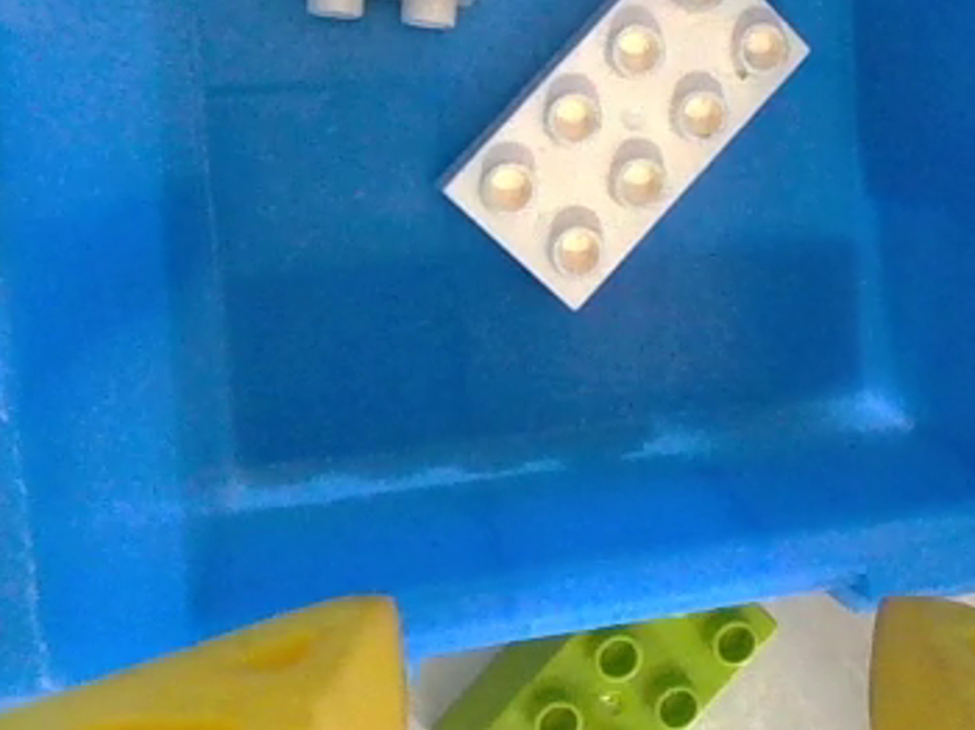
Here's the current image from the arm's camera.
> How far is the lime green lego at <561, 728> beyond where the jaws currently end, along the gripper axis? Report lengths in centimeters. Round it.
7 cm.
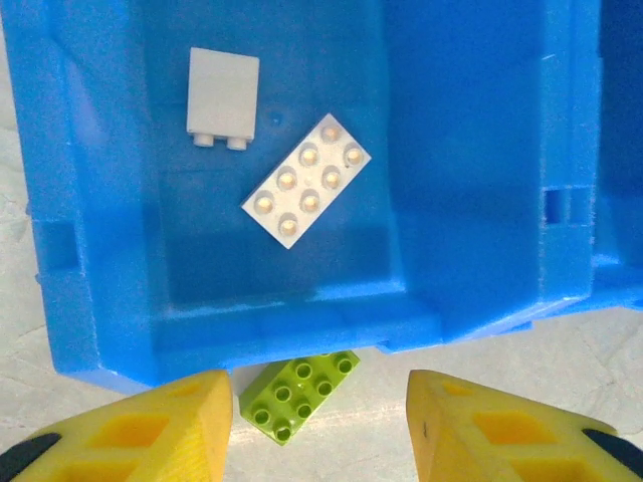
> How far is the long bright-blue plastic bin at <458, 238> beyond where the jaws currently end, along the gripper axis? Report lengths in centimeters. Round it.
8 cm.
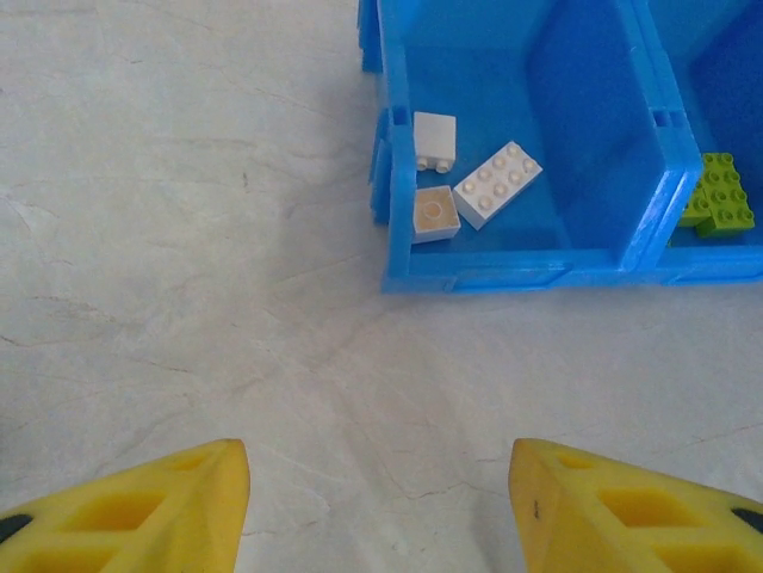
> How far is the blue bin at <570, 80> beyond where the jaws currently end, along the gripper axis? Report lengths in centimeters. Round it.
29 cm.
